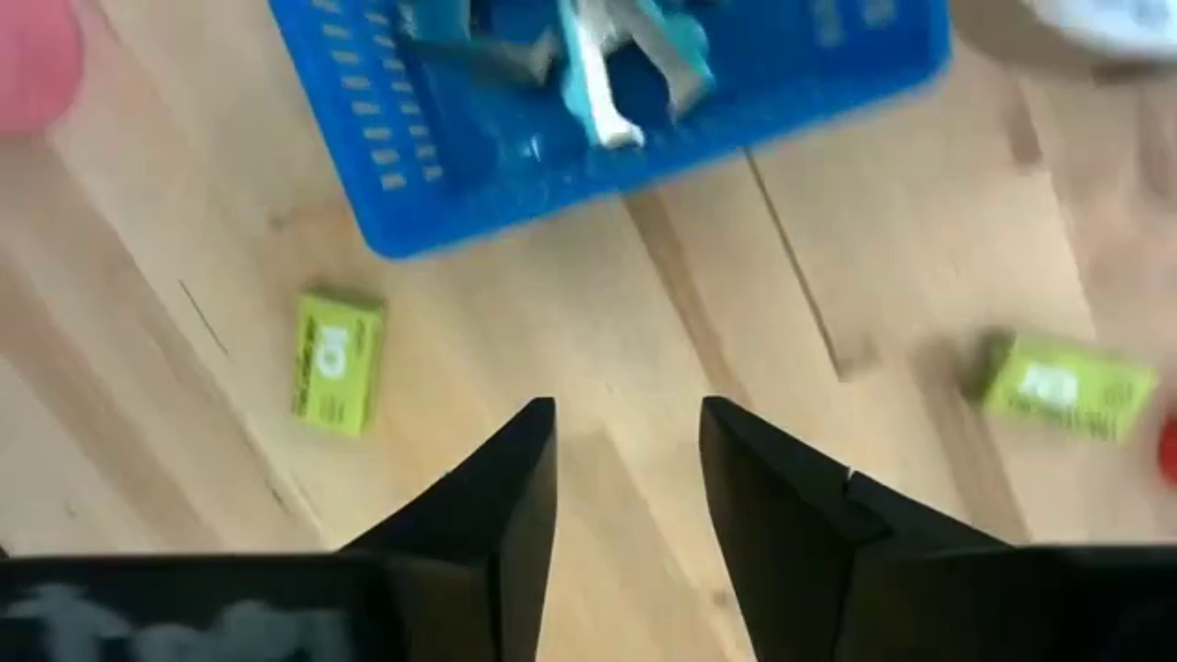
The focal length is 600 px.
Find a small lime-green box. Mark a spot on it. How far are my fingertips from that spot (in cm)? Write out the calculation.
Where the fingertips would meet: pixel (644, 433), depth ≈ 10.9 cm
Small lime-green box: pixel (341, 322), depth ≈ 22.8 cm
Forward = object depth - fingertip depth = 22.8 - 10.9 = 11.9 cm
Right of the fingertips ≈ -10.4 cm
Down from the fingertips ≈ -2.2 cm
Total distance = √(forward² + right² + down²) = √(11.9² + (-10.4)² + (-2.2)²) = 16.0 cm
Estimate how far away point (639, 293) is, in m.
0.221
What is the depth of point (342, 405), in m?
0.239
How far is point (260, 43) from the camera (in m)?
0.206
